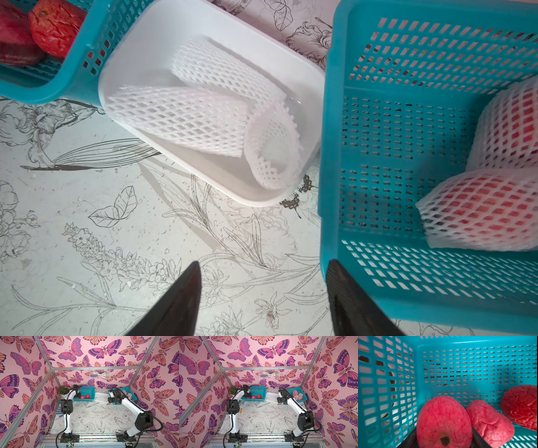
[request] In its own camera frame, must the tool tip rise or drop to point straight at the white tub at [309, 75]?
[reply] up
[request] Is the white tub at [309, 75] on the gripper's right or left side?
[reply] right
[request] what depth is the white tub at [309, 75] at
[reply] 0.219m
